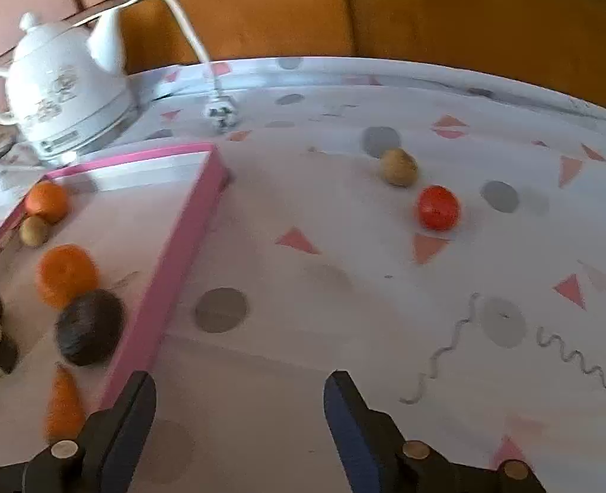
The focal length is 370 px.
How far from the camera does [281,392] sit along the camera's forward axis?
0.153 meters

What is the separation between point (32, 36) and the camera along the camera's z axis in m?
0.279

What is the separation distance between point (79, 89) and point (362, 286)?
35.2 centimetres

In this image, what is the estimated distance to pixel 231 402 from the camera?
0.150 m

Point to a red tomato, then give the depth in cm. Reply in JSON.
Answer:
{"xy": [439, 209], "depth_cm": 20.9}

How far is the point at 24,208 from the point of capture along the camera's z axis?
0.824ft

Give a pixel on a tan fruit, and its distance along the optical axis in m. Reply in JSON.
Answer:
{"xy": [397, 167], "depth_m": 0.240}

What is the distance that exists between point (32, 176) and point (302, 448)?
0.429 meters

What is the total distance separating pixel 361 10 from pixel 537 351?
0.365m

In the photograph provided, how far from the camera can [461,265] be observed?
19.9 centimetres

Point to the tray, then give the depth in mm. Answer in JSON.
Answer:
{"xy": [181, 244], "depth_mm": 194}

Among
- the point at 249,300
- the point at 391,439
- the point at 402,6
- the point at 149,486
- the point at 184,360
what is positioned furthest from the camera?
the point at 402,6

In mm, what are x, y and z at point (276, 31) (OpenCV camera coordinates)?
(-20, -256, 381)

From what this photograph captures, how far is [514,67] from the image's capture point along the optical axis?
328 millimetres

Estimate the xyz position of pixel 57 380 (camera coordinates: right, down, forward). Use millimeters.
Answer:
(-124, 68, 147)

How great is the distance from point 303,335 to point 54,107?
0.357 metres

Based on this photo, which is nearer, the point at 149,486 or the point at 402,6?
the point at 149,486

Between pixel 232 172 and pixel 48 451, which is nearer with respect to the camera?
pixel 48 451

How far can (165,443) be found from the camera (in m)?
0.135

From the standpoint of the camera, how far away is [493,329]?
16.9 cm
